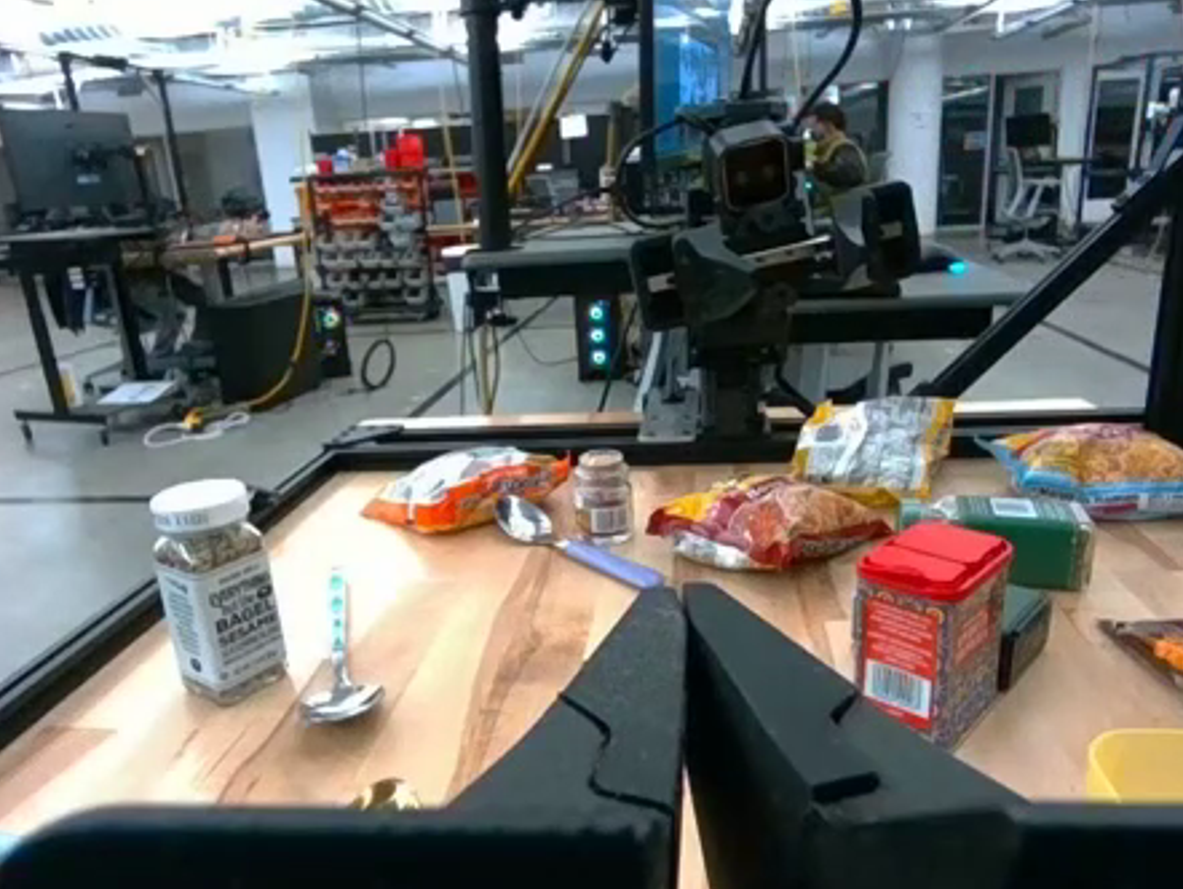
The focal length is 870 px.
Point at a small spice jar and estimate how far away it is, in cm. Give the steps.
Position in the image: (210, 555)
Edges: (190, 482), (243, 695)
Size in pixels = sqrt((243 - 190)^2 + (695 - 482)^2) = 219 px
True size: about 11.4 cm
Distance from the camera = focal length * true size / size in pixels = 870 * 11.4 / 219 = 45.3 cm
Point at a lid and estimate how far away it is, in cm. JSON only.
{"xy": [199, 504], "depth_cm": 42.5}
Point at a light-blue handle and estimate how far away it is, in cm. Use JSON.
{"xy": [616, 563], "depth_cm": 56.8}
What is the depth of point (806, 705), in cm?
7.2
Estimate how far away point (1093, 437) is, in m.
0.616
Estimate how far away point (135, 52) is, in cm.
471.1
